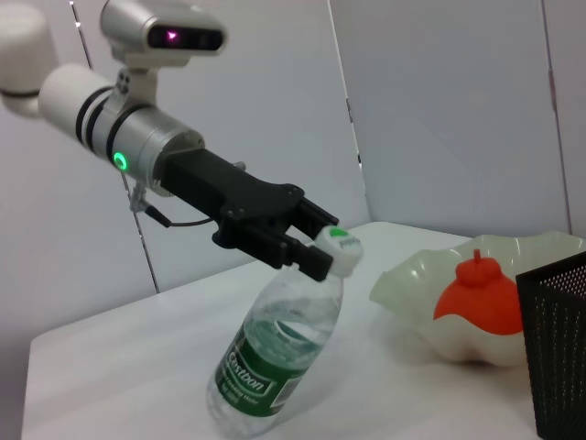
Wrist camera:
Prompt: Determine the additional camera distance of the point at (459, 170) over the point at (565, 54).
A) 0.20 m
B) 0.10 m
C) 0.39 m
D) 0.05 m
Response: A)

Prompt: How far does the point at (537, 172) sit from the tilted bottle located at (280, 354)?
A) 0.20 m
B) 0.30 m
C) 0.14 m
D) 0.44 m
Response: D)

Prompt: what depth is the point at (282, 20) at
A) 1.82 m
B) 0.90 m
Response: B)

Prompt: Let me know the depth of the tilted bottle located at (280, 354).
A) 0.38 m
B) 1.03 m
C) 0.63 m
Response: A)

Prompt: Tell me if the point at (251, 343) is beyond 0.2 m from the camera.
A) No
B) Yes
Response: B)

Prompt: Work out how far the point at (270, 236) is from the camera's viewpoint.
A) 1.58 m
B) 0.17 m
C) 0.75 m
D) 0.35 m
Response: D)

